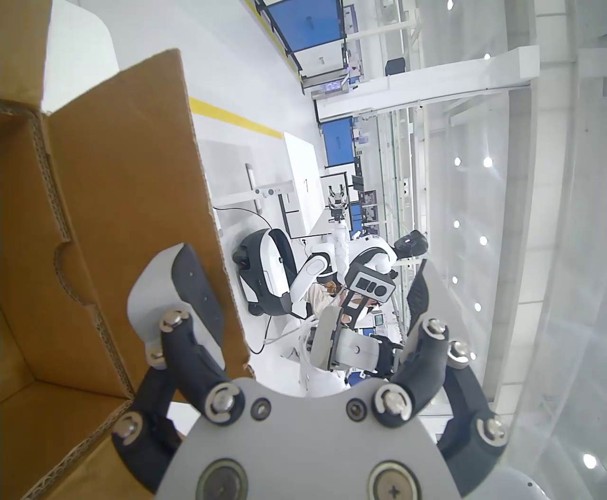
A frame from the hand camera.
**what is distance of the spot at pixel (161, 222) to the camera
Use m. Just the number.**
0.134

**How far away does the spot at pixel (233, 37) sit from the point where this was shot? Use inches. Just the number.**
84.8

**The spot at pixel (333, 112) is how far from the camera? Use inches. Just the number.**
216.4

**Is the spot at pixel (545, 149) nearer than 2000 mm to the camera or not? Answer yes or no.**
No

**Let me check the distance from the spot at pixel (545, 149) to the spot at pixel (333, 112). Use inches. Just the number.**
171.2

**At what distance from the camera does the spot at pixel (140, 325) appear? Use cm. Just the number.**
8.2

